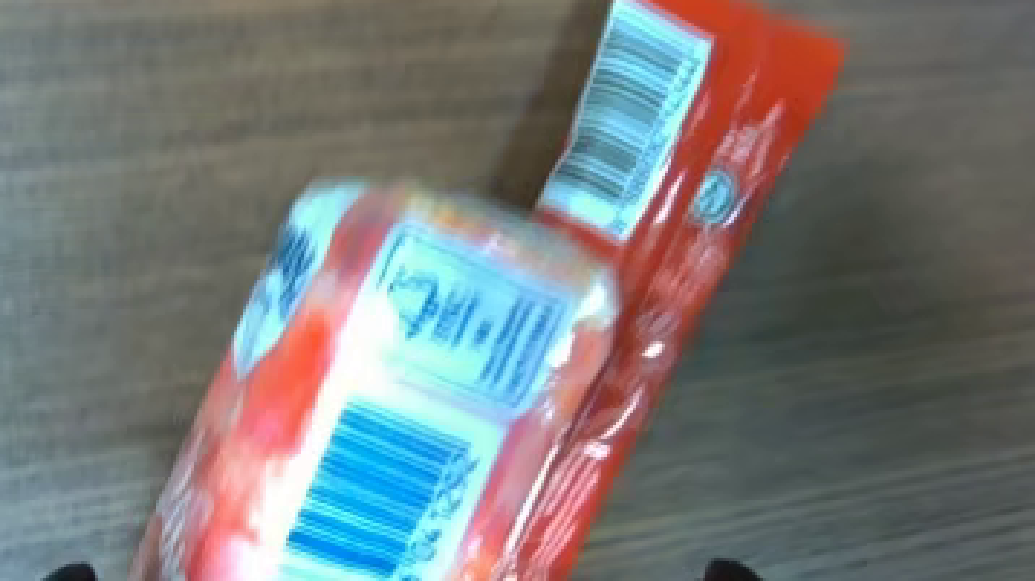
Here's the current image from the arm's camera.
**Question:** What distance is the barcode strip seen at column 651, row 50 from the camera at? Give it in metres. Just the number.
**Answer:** 0.132

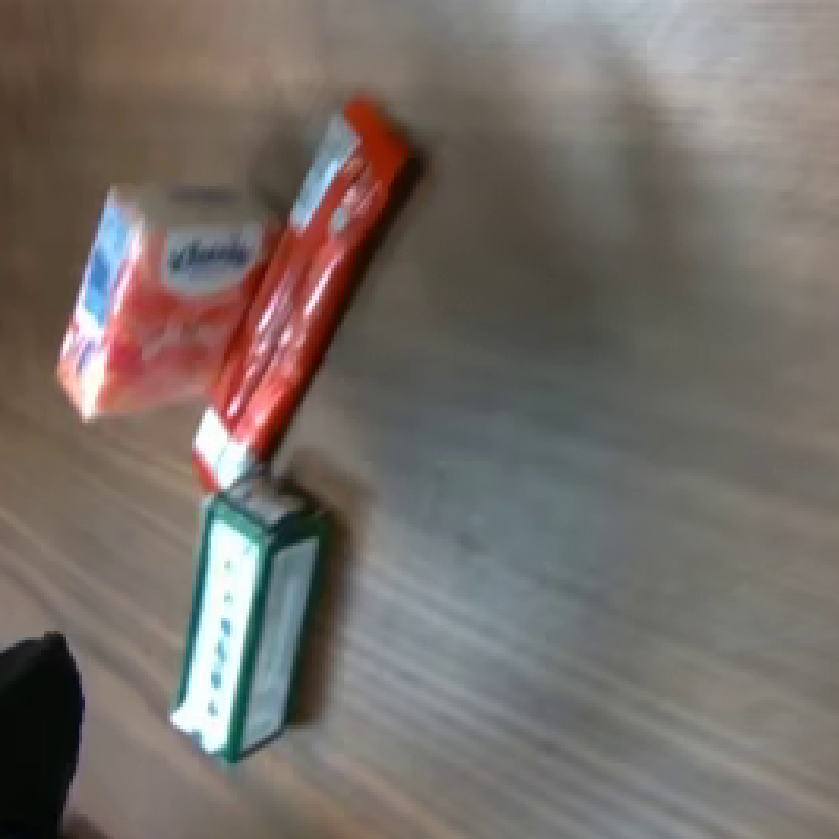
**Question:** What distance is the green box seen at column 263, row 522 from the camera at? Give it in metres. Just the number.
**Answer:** 0.321

